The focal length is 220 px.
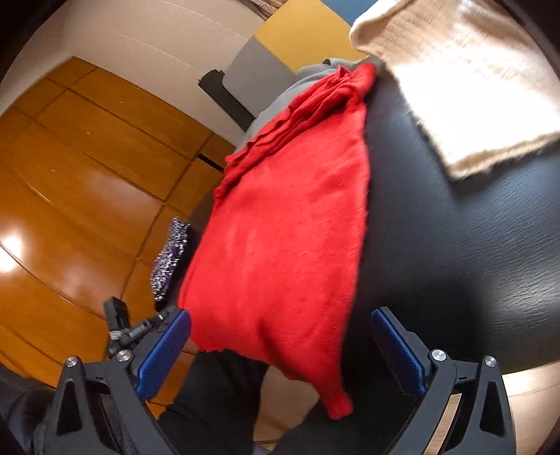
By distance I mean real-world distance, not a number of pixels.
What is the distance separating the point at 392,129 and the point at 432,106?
0.179ft

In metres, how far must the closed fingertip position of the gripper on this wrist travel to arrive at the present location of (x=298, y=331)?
0.027

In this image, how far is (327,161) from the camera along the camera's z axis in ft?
0.665

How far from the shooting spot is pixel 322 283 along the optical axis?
0.464 ft

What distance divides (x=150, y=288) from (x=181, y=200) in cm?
56.2

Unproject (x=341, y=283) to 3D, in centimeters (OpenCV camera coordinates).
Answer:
(3.9, 2.4, 13.0)

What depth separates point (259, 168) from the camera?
1.183ft

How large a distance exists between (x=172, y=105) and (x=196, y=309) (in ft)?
5.695

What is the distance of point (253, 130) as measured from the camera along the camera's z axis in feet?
3.039

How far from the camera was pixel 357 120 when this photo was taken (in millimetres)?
201

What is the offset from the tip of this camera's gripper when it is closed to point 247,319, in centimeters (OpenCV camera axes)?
(-3.0, 3.1, 5.7)

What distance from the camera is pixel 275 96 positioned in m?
0.926

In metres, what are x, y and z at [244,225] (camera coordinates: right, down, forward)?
(-0.045, -0.025, 0.283)

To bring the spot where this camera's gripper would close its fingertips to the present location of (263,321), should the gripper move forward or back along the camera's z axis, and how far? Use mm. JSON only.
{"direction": "forward", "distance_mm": 40}

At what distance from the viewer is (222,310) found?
0.759 ft

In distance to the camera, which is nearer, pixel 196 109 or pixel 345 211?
pixel 345 211

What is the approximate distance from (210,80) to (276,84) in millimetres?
490

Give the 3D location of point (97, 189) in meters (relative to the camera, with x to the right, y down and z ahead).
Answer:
(-1.044, -0.315, 0.880)

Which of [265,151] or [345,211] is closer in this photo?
[345,211]

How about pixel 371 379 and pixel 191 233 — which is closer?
pixel 371 379

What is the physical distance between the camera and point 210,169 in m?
1.406

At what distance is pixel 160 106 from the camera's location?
122.7 centimetres

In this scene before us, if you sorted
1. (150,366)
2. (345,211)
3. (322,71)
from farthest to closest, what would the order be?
(322,71) → (345,211) → (150,366)

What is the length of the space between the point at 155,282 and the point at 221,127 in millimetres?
1379

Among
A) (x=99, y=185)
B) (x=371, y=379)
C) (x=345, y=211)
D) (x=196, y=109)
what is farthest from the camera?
(x=196, y=109)

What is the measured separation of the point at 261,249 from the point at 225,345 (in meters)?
0.124

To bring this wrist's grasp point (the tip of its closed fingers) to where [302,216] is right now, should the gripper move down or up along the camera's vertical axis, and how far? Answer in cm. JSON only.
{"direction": "up", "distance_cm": 6.2}
